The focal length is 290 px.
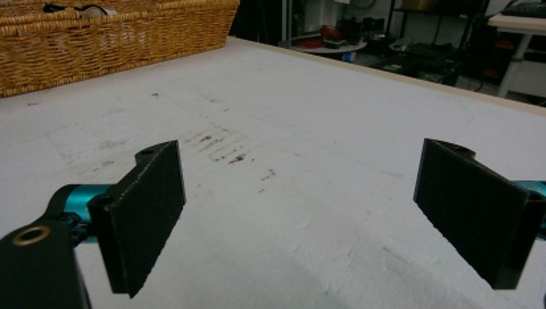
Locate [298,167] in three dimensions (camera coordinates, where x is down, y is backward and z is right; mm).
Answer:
(10, -219, 20)

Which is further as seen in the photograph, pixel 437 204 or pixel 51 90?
pixel 51 90

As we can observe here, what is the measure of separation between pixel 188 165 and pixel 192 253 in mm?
85

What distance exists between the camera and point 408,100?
326 mm

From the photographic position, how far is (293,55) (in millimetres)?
544

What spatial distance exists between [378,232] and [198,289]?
102 mm

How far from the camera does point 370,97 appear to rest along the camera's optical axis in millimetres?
335

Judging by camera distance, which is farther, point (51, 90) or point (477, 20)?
point (477, 20)

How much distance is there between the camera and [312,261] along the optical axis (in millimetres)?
149

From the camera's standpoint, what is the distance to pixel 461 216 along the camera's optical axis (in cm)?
8.0

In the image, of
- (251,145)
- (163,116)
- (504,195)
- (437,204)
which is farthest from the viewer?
(163,116)

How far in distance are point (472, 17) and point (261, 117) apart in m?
2.86

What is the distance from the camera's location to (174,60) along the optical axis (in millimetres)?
475

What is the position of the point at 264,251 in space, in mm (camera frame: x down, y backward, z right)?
(52, -155, -5)

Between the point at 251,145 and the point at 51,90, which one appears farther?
the point at 51,90

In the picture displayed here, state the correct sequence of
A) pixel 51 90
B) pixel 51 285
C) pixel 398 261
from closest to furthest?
pixel 51 285
pixel 398 261
pixel 51 90

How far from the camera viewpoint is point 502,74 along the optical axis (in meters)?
2.07

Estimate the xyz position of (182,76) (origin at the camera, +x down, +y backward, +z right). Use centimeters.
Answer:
(-11.0, -40.5, -12.8)

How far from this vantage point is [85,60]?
37.9cm

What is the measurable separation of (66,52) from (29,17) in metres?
0.05

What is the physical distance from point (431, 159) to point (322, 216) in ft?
0.30

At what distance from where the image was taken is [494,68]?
2111mm

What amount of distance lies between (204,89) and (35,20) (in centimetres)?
19.7
